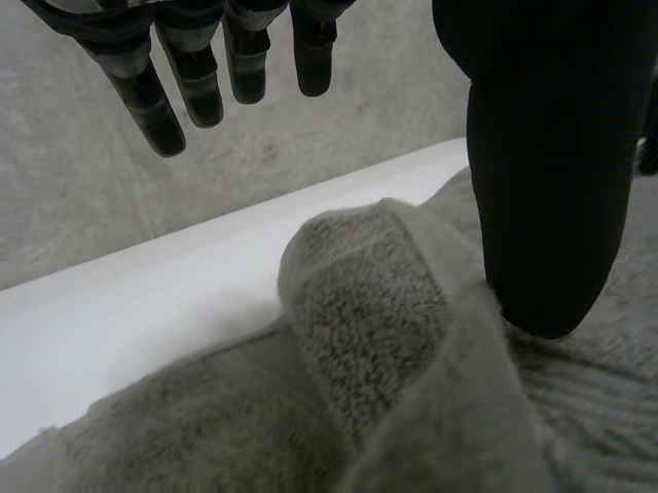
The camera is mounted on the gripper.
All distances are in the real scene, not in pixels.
point 207,224 / point 96,350 distance: 0.339 m
viewer distance to point 33,203: 0.476 m
point 207,224 camera depth: 0.568 m
point 406,66-point 96,350 closer to camera: point 96,350
greater camera distance (point 177,217, point 378,37): point 378,37
